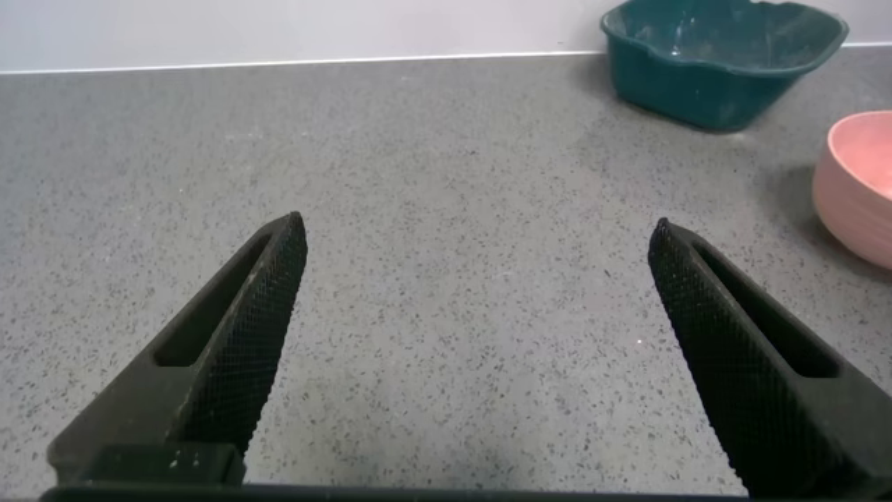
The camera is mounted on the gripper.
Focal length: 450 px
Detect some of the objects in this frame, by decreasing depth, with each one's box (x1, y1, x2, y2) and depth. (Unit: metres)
1. dark green bowl: [601, 0, 849, 131], 0.412 m
2. pink bowl: [813, 110, 892, 269], 0.307 m

